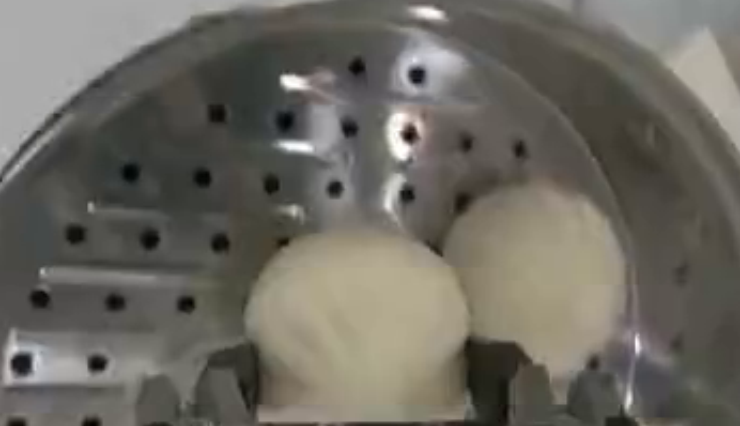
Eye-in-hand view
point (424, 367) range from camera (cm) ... 18.6
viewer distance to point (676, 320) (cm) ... 29.0
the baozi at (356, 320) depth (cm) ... 18.8
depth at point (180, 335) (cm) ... 24.7
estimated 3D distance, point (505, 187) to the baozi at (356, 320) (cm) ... 11.1
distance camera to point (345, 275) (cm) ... 19.2
